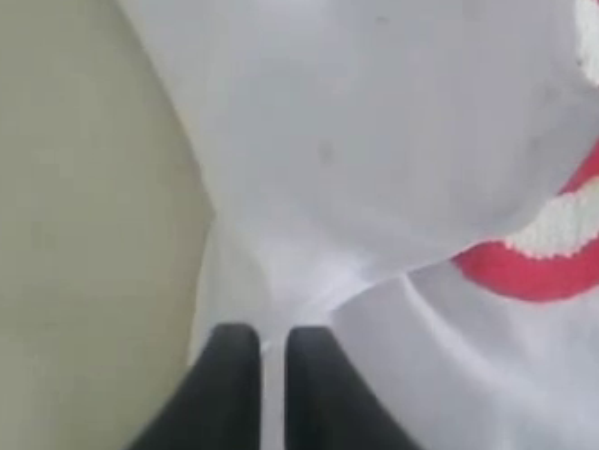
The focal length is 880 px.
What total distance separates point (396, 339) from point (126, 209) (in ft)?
0.221

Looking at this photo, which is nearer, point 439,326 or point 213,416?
point 213,416

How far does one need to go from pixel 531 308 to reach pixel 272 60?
0.085 metres

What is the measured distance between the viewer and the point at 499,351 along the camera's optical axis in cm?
20.9

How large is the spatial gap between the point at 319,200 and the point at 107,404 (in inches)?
2.45

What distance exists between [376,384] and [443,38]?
0.080 metres

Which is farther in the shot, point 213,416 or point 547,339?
point 547,339

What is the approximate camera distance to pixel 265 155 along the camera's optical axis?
192mm

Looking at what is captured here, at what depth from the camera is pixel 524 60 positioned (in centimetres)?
20.3

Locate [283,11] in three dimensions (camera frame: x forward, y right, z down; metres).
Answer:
(0.195, -0.004, -0.047)

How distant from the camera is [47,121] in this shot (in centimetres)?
18.7

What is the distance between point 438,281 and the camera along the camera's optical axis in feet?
0.677

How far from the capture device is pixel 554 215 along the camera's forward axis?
0.710ft

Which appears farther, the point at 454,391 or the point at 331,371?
the point at 454,391

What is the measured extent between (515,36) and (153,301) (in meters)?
0.101

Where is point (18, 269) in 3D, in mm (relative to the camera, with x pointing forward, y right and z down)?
(182, -58, 9)

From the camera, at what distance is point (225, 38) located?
19.4cm

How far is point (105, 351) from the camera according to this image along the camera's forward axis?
0.609 ft

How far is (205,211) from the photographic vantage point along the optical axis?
0.194 meters

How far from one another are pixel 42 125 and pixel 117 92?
0.057ft

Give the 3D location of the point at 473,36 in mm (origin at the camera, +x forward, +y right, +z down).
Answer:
(202, 40, -43)
